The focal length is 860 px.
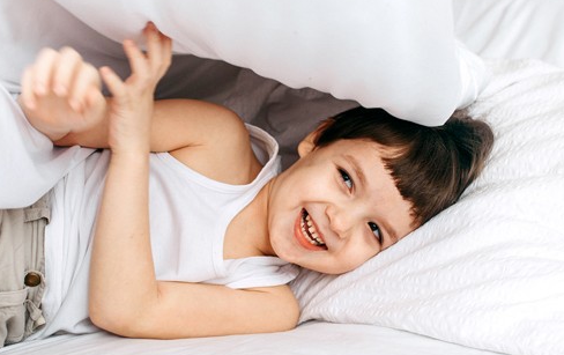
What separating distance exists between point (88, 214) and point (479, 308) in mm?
463

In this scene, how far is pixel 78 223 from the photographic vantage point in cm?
101

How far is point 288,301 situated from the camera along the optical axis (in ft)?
3.58

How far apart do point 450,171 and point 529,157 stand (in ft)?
0.31

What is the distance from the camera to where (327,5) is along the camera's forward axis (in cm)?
74

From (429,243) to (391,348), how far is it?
7.2 inches

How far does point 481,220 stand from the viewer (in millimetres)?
1016

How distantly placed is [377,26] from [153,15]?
0.21m

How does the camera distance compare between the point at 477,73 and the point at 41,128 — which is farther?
the point at 477,73

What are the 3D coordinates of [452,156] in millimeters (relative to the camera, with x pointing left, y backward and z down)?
(-210, -1084, -25)

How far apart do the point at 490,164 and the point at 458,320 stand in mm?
245

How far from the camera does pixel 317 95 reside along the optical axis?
1.26 metres

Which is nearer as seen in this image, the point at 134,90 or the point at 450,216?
the point at 134,90

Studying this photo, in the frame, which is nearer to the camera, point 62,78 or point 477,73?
point 62,78

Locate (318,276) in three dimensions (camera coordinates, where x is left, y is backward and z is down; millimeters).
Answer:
(-48, -1131, 131)

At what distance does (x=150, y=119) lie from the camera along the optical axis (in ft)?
3.11

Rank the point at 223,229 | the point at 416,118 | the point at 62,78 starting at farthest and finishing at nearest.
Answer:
the point at 223,229
the point at 416,118
the point at 62,78

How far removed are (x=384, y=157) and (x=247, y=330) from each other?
0.88ft

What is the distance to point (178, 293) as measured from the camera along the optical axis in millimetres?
987

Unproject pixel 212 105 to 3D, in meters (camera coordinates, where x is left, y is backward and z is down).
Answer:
(0.09, -1.10, -0.09)

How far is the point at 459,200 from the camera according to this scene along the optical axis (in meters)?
1.08

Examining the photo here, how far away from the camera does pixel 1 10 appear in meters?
0.84

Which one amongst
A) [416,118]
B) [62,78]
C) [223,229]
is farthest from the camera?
[223,229]
